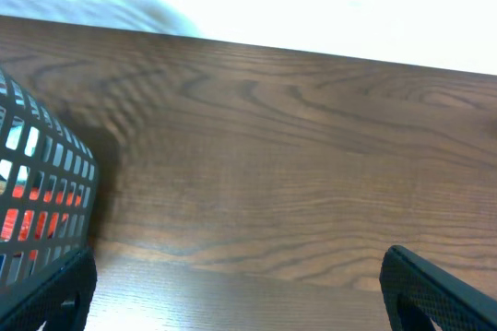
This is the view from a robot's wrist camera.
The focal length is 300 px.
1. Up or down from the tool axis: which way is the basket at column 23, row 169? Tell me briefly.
Shift down.
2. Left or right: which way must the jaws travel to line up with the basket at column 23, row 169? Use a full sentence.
In the photo, the basket at column 23, row 169 is found to the left of the gripper.
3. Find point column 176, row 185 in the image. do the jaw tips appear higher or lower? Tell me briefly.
The jaw tips are lower in the image.
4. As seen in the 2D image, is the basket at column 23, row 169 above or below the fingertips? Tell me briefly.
In the 2D image, the basket at column 23, row 169 is above the fingertips.
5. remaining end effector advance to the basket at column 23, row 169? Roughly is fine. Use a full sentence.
Counting only the direction the gripper points, the basket at column 23, row 169 is ahead of the jaw tips by 0.15 m.
